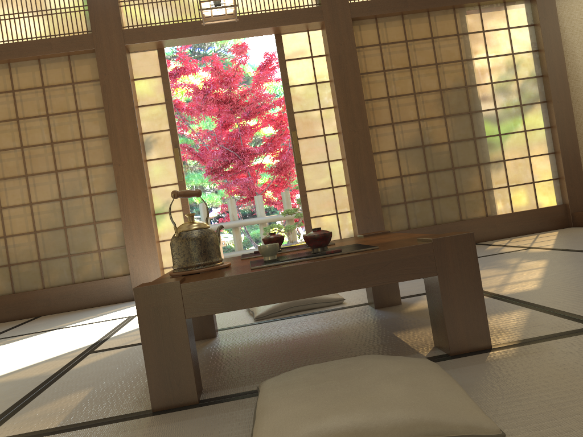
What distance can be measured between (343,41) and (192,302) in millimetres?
3755

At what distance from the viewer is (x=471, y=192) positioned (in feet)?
15.6

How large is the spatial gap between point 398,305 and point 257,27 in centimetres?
316

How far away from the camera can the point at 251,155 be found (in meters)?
7.65

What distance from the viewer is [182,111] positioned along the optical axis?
26.4ft

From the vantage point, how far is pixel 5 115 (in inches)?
174

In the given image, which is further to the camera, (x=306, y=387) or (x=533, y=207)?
(x=533, y=207)

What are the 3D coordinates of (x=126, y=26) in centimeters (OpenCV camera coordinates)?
(-147, -172, 452)

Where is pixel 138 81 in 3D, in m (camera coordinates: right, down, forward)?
(-1.41, -1.25, 4.63)

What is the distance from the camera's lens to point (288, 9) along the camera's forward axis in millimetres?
4655

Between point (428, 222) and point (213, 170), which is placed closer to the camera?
point (428, 222)

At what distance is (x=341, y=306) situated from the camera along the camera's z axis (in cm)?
256

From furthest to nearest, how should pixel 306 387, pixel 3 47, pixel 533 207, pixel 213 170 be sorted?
pixel 213 170 > pixel 533 207 > pixel 3 47 > pixel 306 387

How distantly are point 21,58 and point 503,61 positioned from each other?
4385 millimetres

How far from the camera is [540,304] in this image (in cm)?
194

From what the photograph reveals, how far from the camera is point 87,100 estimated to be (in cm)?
447

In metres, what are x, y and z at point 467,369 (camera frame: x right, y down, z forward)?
(0.47, 0.40, 1.36)

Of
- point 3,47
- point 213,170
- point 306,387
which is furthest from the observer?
point 213,170

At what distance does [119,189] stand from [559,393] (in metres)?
3.94

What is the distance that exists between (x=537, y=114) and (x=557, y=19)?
90 cm

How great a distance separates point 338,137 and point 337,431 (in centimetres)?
401

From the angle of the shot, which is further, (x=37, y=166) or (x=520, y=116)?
(x=520, y=116)

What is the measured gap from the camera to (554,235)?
4288mm
